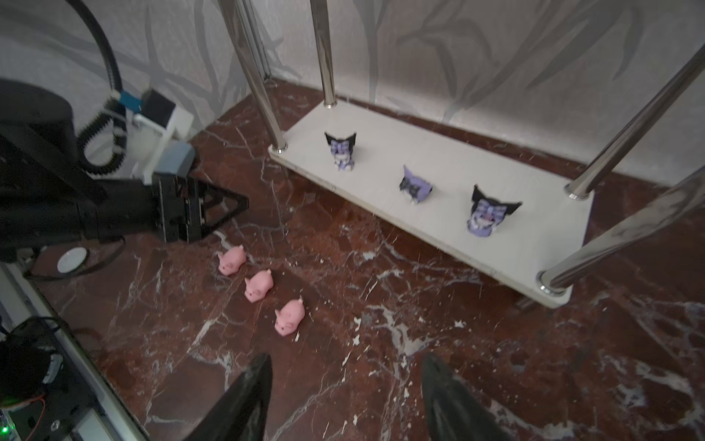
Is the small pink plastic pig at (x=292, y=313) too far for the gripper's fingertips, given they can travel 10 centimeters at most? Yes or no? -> Yes
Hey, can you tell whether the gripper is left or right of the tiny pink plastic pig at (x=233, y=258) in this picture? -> Right
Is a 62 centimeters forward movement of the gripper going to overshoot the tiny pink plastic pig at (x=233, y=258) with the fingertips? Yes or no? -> Yes
